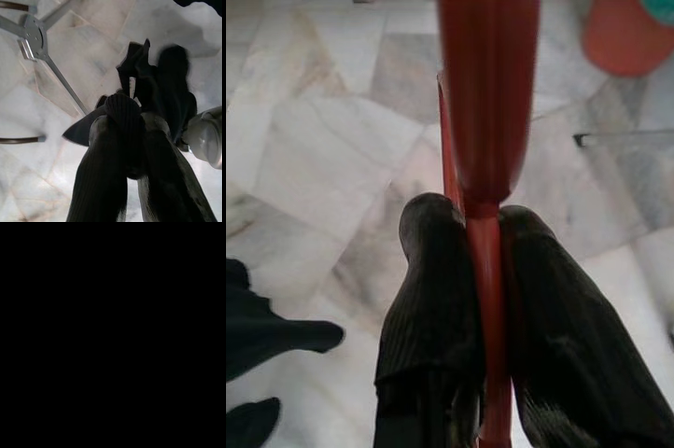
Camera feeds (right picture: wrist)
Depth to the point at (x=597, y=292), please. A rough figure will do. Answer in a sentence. In camera coordinates, the point at (x=597, y=292) has a depth of 0.07 m.
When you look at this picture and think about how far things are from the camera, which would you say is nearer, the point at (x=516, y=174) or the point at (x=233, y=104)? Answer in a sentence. Between the point at (x=516, y=174) and the point at (x=233, y=104), the one more in the foreground is the point at (x=516, y=174).
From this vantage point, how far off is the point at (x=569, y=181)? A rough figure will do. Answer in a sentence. Along the camera's viewing axis, the point at (x=569, y=181) is 0.77 m out.
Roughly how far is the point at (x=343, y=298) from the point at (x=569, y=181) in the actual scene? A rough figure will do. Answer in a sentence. The 3D distance between the point at (x=343, y=298) and the point at (x=569, y=181) comes to 0.49 m.
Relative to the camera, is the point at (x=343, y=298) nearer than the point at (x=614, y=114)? Yes.
